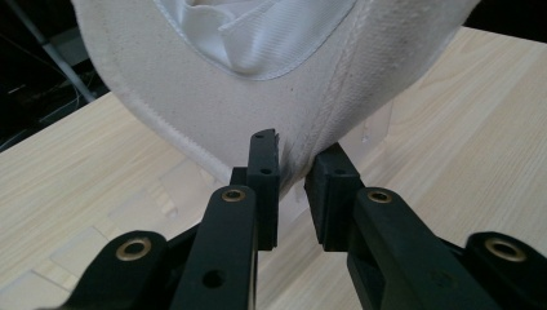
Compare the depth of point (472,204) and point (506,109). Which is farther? point (506,109)
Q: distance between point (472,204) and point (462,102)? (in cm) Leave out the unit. 12.5
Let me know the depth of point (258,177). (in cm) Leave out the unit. 8.3
